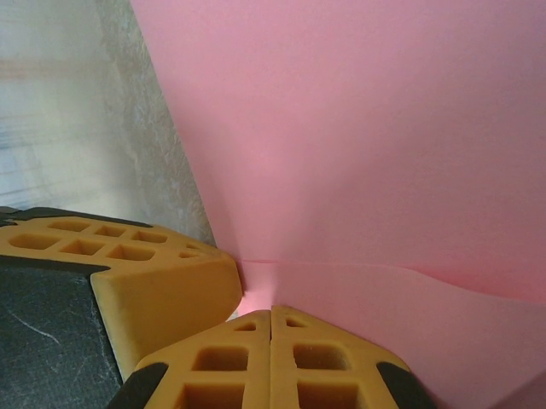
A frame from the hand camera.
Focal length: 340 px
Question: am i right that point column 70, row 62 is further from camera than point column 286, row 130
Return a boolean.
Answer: True

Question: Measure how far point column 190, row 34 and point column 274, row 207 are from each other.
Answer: Around 5.1 cm, point to point.

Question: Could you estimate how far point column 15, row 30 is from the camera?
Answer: Estimated at 24.3 cm.

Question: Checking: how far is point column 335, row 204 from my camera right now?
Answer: 6.8 cm or so.

